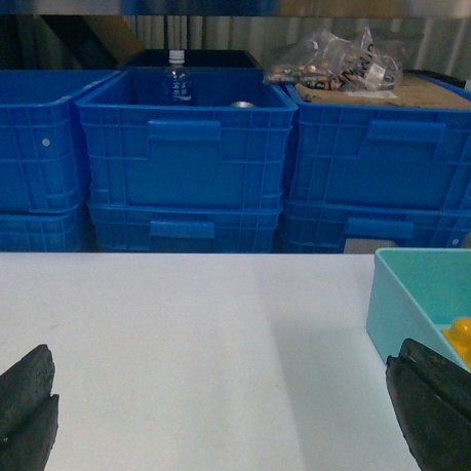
Question: Determine if the blue box seen at x=406, y=298 is positioned left of the end effector. (Y/N)
Answer: N.

Question: How far to go forward till I'm level with the blue box seen at x=406, y=298? Measure in inches.
Answer: Approximately 8.9 in.

